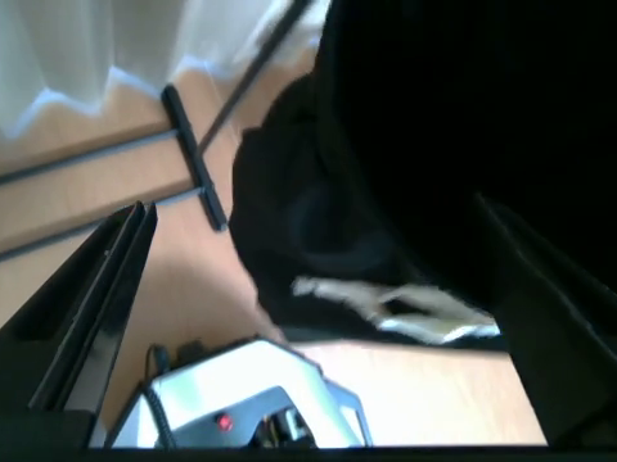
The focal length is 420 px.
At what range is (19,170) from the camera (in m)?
0.93

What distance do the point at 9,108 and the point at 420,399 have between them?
1322mm

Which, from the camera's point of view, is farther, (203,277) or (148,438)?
(203,277)

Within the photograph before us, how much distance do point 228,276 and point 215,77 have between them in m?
0.56

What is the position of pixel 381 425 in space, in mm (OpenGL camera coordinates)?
(208, -561, -1222)

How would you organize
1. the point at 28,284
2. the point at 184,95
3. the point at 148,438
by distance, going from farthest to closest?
the point at 184,95
the point at 28,284
the point at 148,438

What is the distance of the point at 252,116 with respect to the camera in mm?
1188

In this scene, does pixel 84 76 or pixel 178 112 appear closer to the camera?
pixel 84 76

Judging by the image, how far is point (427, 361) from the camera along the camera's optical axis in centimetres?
132.1

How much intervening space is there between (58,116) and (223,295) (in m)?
0.60

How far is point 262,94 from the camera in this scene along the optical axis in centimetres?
121.2

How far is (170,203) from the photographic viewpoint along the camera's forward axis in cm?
105.3

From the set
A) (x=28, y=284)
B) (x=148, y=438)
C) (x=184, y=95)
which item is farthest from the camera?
(x=184, y=95)

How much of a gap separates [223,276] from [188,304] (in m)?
0.11

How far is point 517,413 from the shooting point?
1.43 meters

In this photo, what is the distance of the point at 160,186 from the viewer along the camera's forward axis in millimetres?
1053

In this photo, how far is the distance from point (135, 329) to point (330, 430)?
50.6 cm

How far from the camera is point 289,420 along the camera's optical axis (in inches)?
37.13

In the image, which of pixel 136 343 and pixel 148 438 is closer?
pixel 148 438

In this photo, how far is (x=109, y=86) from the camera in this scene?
103.5 cm

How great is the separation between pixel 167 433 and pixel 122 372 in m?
0.28

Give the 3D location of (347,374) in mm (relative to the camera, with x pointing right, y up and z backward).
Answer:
(110, -409, -1206)

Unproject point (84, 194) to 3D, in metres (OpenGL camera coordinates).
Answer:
(-0.543, 0.089, -0.976)
